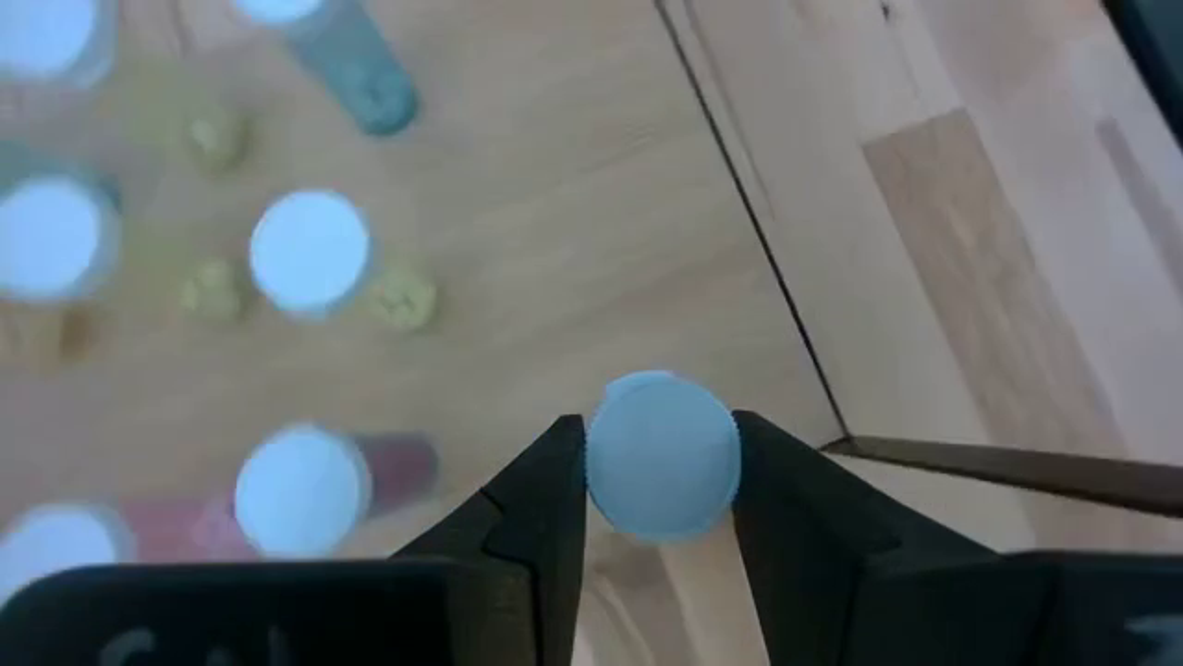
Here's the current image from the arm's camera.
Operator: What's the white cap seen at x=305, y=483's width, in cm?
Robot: 2.8 centimeters
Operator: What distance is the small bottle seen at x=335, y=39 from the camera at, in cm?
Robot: 14.9 centimeters
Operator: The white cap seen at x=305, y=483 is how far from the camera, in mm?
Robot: 124 millimeters
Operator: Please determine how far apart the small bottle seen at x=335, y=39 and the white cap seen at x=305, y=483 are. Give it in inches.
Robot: 4.3 inches
